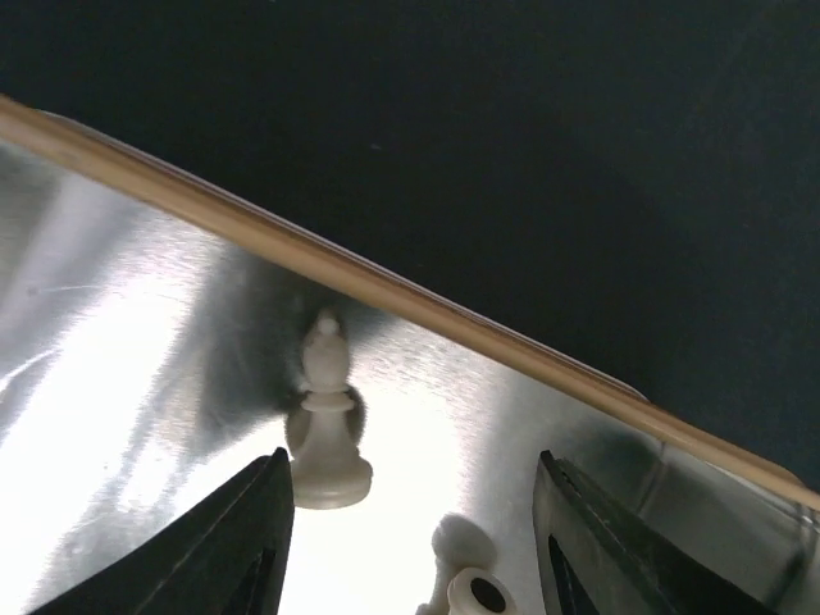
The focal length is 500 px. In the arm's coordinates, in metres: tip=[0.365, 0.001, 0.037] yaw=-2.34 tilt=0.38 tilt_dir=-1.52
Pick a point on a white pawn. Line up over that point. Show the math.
White pawn: at (331, 474)
Where the gripper would land: (386, 428)
Error right in the picture ≈ -0.014 m
Error up in the picture ≈ -0.004 m
Picture right, in the arm's axes = (cos(yaw), sin(yaw)) = (cos(-2.34), sin(-2.34)) = (-0.696, -0.718)
Picture up, in the arm's axes = (-sin(yaw), cos(yaw)) = (0.718, -0.696)
Move = error right × picture right + error up × picture up = -0.014 × (-0.696, -0.718) + (-0.004) × (0.718, -0.696) = (0.007, 0.013) m
Goal = tip + move = (0.365, 0.001) + (0.007, 0.013) = (0.372, 0.014) m
Distance to move = √(0.007² + 0.013²) = 0.015 m
Lined up before moving (within 0.02 m)? 0.015 < 0.02, so yes
